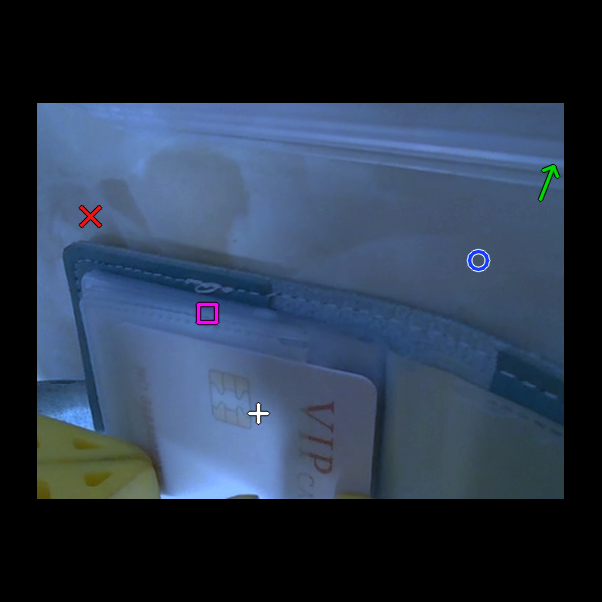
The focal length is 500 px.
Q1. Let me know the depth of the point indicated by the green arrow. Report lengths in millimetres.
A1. The point indicated by the green arrow lies at roughly 63 millimeters from the camera.

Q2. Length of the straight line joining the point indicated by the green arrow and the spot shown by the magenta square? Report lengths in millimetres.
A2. The direct distance between the point indicated by the green arrow and the spot shown by the magenta square works out to 60 millimeters.

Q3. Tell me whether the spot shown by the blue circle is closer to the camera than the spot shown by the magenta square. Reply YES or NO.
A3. YES

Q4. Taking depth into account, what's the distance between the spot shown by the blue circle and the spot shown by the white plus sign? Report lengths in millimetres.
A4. Measured point to point, the spot shown by the blue circle and the spot shown by the white plus sign are 46 millimeters apart.

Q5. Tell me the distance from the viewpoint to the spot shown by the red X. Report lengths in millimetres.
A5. The spot shown by the red X has a depth from the camera of 114 millimeters.

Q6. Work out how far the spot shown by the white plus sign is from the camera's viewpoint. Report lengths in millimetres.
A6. The distance from the camera to the spot shown by the white plus sign is 90 millimeters.

